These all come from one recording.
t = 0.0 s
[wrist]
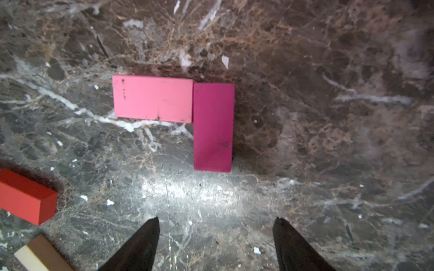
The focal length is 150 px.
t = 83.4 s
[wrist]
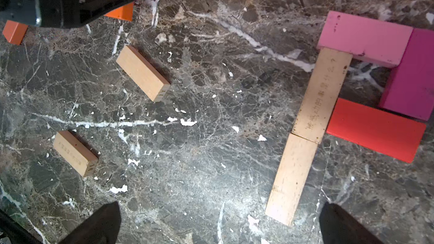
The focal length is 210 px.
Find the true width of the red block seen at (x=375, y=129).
That'd be about 3cm.
